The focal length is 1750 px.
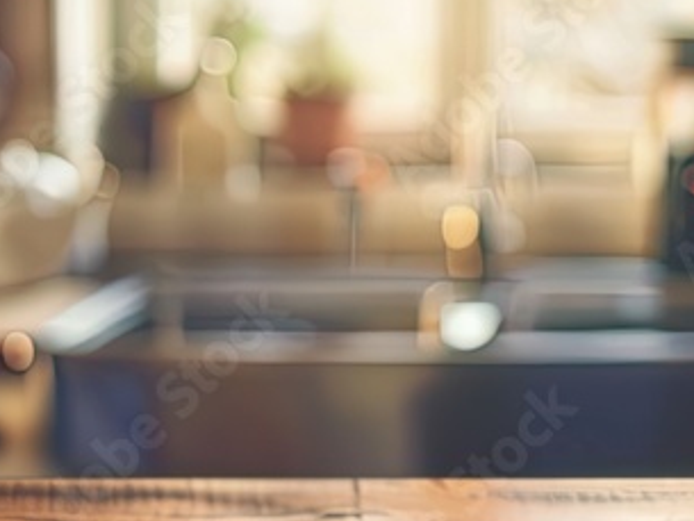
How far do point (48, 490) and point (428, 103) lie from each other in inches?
64.2

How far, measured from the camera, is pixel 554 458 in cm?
196

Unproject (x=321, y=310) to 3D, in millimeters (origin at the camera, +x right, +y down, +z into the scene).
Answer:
(-33, 70, 2507)

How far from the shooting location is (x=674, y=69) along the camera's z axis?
2387mm

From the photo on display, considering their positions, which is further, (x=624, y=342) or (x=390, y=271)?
(x=390, y=271)

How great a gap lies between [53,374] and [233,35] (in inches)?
32.9

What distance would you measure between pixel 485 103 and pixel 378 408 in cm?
89

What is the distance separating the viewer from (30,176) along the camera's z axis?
2.46 meters

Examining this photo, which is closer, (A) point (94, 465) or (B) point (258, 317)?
(A) point (94, 465)

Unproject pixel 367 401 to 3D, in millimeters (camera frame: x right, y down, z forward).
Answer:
(24, 158, 1982)

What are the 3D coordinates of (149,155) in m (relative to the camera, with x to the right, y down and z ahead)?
(-0.29, -0.16, 2.72)

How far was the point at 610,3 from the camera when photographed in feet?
9.00

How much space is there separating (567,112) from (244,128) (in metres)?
0.50

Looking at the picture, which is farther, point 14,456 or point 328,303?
point 328,303

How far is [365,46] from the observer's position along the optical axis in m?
2.82

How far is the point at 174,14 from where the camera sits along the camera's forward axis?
2.83 meters

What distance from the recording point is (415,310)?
247cm

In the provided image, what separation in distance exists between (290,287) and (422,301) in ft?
0.63

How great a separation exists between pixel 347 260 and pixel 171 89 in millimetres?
364

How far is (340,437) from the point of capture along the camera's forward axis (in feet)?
6.54

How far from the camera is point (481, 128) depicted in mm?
2733
